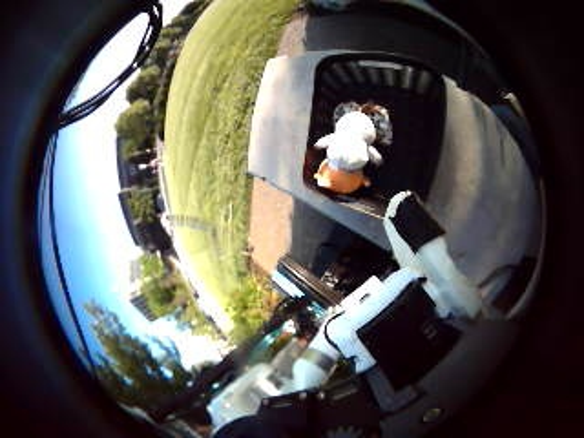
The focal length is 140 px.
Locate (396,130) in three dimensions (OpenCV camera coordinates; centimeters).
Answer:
(28.5, -23.0, 27.6)

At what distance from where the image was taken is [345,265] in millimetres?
439

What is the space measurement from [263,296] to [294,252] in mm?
1020

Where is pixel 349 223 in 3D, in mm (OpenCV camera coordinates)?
(206, 29, 468)

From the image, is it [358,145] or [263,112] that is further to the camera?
[263,112]

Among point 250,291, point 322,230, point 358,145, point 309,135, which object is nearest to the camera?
point 358,145

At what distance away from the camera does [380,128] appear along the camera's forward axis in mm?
245

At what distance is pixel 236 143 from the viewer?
1582mm

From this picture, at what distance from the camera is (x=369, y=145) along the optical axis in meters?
0.268

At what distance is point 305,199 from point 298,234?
0.869 m

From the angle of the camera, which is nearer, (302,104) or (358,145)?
(358,145)

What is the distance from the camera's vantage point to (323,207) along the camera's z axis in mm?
511

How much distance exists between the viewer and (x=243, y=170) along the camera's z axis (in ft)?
5.326

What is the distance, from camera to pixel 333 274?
0.400 m

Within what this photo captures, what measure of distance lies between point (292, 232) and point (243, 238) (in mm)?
1044

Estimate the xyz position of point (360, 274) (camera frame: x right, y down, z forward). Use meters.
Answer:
(0.314, 0.269, 0.560)

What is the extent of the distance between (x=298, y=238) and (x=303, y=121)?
3.664ft

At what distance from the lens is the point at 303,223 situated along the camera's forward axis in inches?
51.04

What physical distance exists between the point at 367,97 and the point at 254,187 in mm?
1473

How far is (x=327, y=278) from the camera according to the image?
0.412 m

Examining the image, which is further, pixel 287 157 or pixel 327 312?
pixel 287 157

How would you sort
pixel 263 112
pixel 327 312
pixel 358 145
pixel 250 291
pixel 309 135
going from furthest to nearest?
pixel 250 291 > pixel 263 112 > pixel 327 312 > pixel 309 135 > pixel 358 145

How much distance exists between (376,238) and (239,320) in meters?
2.121
